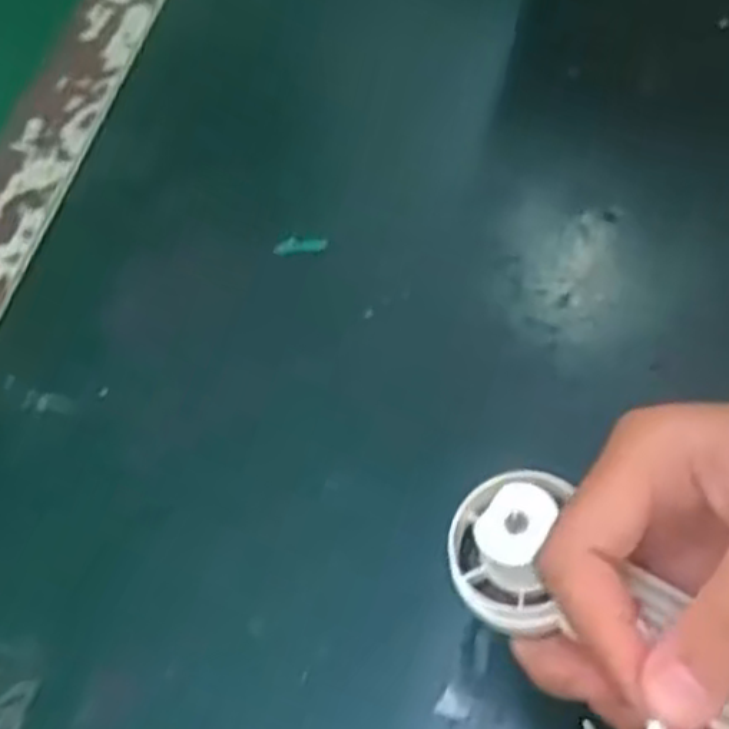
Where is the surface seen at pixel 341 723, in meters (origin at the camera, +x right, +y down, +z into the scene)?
(-0.006, 0.109, 0.318)

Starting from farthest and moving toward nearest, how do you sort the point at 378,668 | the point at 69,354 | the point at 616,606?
the point at 69,354, the point at 378,668, the point at 616,606

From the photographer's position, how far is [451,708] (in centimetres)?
31.4

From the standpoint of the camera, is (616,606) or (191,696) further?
(191,696)

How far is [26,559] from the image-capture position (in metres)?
0.356

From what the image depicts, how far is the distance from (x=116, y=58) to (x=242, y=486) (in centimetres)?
21.7

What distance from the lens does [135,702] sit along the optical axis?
12.97 inches

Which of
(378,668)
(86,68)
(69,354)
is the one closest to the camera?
(378,668)

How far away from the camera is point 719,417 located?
0.256m

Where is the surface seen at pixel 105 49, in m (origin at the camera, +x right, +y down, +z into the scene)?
(-0.115, -0.141, 0.468)

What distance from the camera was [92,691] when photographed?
0.333 m

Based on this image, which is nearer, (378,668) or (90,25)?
(378,668)

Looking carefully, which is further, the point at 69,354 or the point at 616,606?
the point at 69,354

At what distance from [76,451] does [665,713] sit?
9.01 inches

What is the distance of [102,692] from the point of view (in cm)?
33.2

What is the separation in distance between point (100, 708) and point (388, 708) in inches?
3.51

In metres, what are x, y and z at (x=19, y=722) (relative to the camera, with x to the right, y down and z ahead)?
(-0.105, 0.109, 0.331)

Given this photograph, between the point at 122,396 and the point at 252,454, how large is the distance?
5.4 cm

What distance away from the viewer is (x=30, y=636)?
0.344 metres

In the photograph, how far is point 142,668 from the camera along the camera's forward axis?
1.094ft

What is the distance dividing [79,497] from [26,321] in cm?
7.8

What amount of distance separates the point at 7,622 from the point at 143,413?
8.1 centimetres

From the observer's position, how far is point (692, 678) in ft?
0.717
